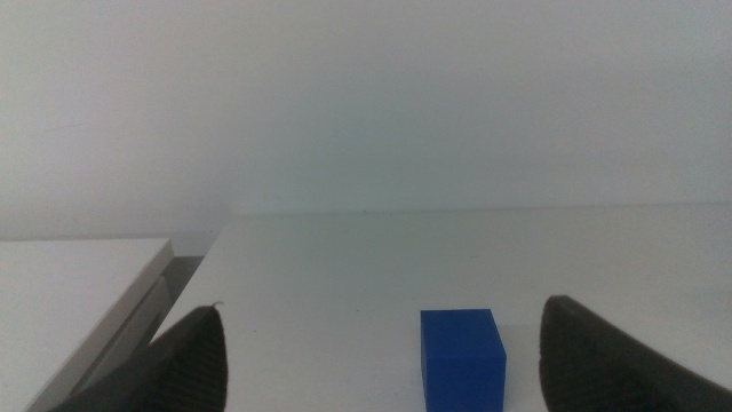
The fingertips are 20 centimeters off the table.
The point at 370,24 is 22 centimeters above the table.
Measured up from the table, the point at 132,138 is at 11 centimeters.
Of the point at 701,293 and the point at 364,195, the point at 701,293 is lower.
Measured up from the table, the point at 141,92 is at 16 centimeters.
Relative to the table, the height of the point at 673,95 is 13 centimeters.
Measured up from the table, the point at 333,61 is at 19 centimeters.
